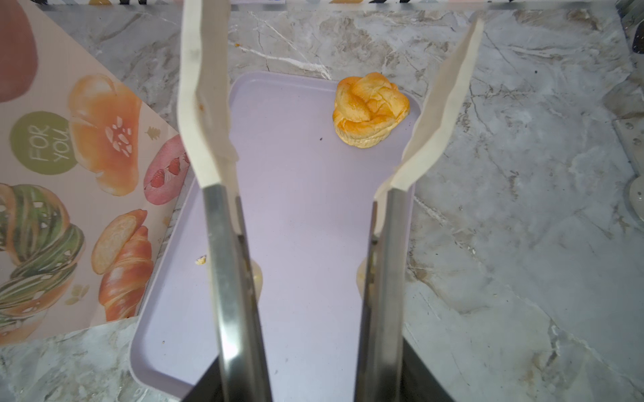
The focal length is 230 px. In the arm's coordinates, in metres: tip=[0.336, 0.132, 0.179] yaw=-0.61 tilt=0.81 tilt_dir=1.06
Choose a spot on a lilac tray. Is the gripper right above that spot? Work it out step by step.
Lilac tray: pixel (309, 180)
Spot straight below the gripper: (331, 301)
Error right in the image ≈ -0.024 m
Error up in the image ≈ 0.133 m
Image right, in the arm's axes = (cos(yaw), sin(yaw)) = (cos(-0.61), sin(-0.61)) = (0.820, -0.573)
Image up, in the arm's axes = (-sin(yaw), cos(yaw)) = (0.573, 0.820)
Move = error right × image right + error up × image up = -0.024 × (0.820, -0.573) + 0.133 × (0.573, 0.820) = (0.057, 0.123) m
Target = tip + move = (0.336, 0.132) + (0.057, 0.123) = (0.393, 0.255) m
Distance to move = √(0.057² + 0.123²) = 0.136 m
Lined up (within 0.02 m)? 0.136 ≥ 0.02, so no
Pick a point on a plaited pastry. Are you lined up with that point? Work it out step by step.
Plaited pastry: pixel (372, 106)
Spot straight below the gripper: (331, 301)
Error right in the image ≈ 0.056 m
Error up in the image ≈ 0.200 m
Image right, in the arm's axes = (cos(yaw), sin(yaw)) = (cos(-0.61), sin(-0.61)) = (0.820, -0.573)
Image up, in the arm's axes = (-sin(yaw), cos(yaw)) = (0.573, 0.820)
Move = error right × image right + error up × image up = 0.056 × (0.820, -0.573) + 0.200 × (0.573, 0.820) = (0.161, 0.132) m
Target = tip + move = (0.336, 0.132) + (0.161, 0.132) = (0.497, 0.264) m
Distance to move = √(0.161² + 0.132²) = 0.208 m
Lined up (within 0.02 m)? 0.208 ≥ 0.02, so no
